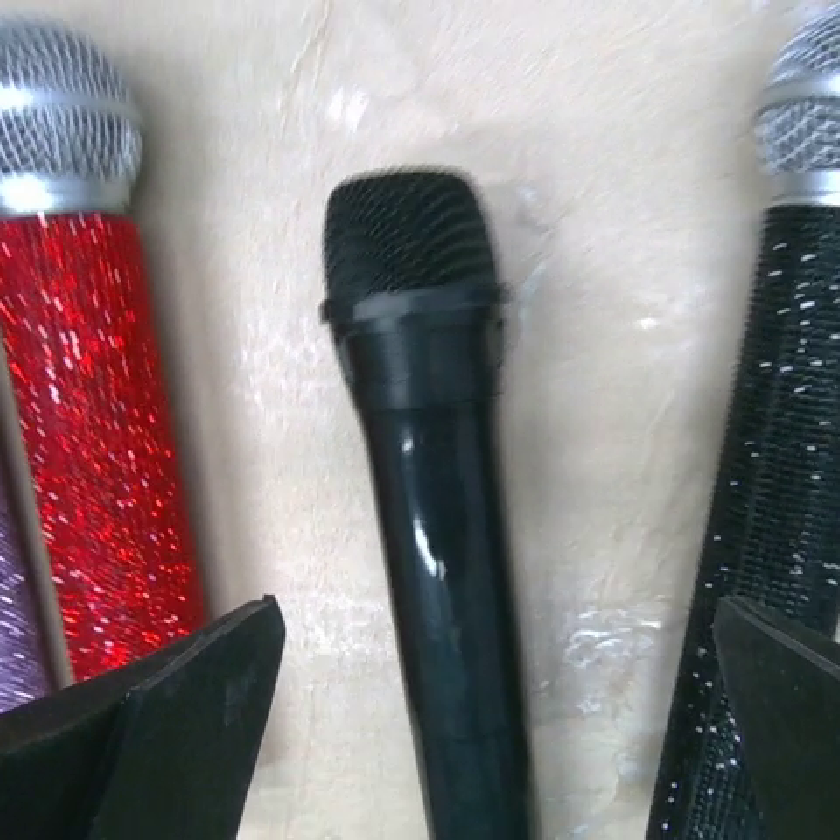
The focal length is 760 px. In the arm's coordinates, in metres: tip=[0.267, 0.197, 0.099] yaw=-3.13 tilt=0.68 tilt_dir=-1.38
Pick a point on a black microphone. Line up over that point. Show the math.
Black microphone: pixel (412, 310)
Going straight down, the gripper lands at: (540, 529)
Error right in the picture ≈ -0.024 m
Error up in the picture ≈ 0.062 m
Picture right, in the arm's axes = (cos(yaw), sin(yaw)) = (cos(-3.13), sin(-3.13)) = (-1.000, -0.012)
Picture up, in the arm's axes = (-sin(yaw), cos(yaw)) = (0.012, -1.000)
Move = error right × picture right + error up × picture up = -0.024 × (-1.000, -0.012) + 0.062 × (0.012, -1.000) = (0.025, -0.062) m
Goal = tip + move = (0.267, 0.197) + (0.025, -0.062) = (0.292, 0.135) m
Length of the move = √(0.025² + (-0.062)²) = 0.067 m
Lined up before moving (within 0.02 m)? 0.067 ≥ 0.02, so no
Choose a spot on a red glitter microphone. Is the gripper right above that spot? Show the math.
Red glitter microphone: pixel (25, 97)
Going straight down, the gripper lands at: (540, 529)
Error right in the picture ≈ -0.121 m
Error up in the picture ≈ 0.115 m
Picture right, in the arm's axes = (cos(yaw), sin(yaw)) = (cos(-3.13), sin(-3.13)) = (-1.000, -0.012)
Picture up, in the arm's axes = (-sin(yaw), cos(yaw)) = (0.012, -1.000)
Move = error right × picture right + error up × picture up = -0.121 × (-1.000, -0.012) + 0.115 × (0.012, -1.000) = (0.122, -0.114) m
Goal = tip + move = (0.267, 0.197) + (0.122, -0.114) = (0.389, 0.083) m
Length of the move = √(0.122² + (-0.114)²) = 0.167 m
Lined up (within 0.02 m)? 0.167 ≥ 0.02, so no
